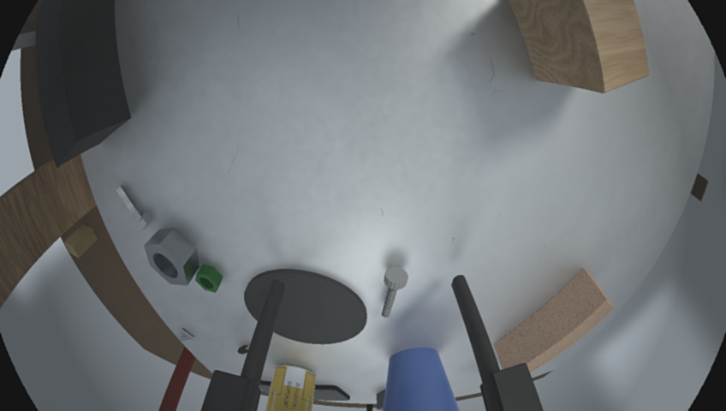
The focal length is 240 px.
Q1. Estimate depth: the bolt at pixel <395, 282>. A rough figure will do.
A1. Maybe 5 inches.

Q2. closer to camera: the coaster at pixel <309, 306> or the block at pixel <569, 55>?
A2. The block is nearer.

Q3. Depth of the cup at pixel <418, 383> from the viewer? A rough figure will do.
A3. Roughly 7 inches from the viewpoint.

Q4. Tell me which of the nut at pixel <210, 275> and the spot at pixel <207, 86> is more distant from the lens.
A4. The nut at pixel <210, 275> is deeper.

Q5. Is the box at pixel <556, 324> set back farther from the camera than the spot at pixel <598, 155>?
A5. yes

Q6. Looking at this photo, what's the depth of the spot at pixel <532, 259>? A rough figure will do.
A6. About 6 inches.

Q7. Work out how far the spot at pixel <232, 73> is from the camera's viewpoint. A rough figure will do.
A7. Depth: 3 inches.

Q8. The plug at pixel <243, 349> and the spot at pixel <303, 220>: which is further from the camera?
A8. The plug at pixel <243, 349>, it's more distant.

